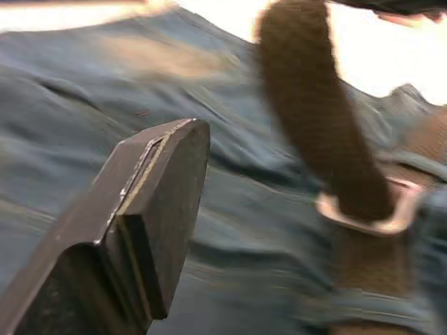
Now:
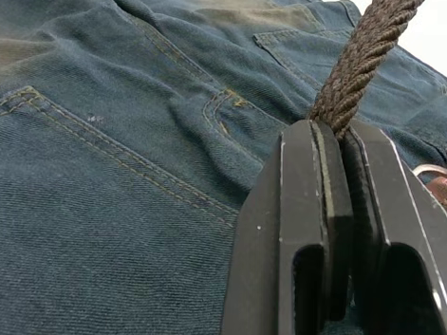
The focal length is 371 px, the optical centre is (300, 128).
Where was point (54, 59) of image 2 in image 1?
[2, 161]
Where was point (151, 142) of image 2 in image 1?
hidden
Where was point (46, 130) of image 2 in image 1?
[11, 231]
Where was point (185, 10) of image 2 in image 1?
[115, 79]
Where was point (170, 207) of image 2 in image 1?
hidden
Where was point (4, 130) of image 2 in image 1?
out of view
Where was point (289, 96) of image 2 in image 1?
[227, 146]
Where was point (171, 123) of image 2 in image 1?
hidden
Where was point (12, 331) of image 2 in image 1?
out of view
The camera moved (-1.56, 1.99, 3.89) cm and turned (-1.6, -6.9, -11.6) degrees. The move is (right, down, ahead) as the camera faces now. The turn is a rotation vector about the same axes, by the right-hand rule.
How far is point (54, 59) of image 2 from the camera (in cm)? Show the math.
In image 1: (2, 161)
Lens distortion: too large to triangulate
Estimated depth ≈ 22.3 cm
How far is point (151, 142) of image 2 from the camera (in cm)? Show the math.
In image 1: hidden, so can't triangulate
Estimated depth ≈ 19.9 cm
